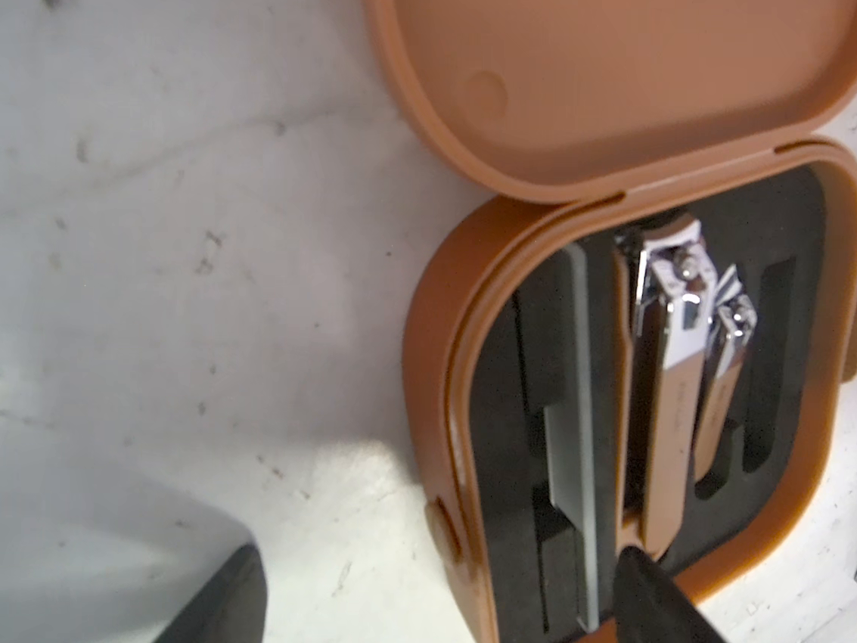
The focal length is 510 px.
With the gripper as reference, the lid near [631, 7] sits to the right.
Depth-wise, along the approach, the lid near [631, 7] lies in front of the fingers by 0.034 m.
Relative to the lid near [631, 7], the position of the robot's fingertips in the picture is lower.
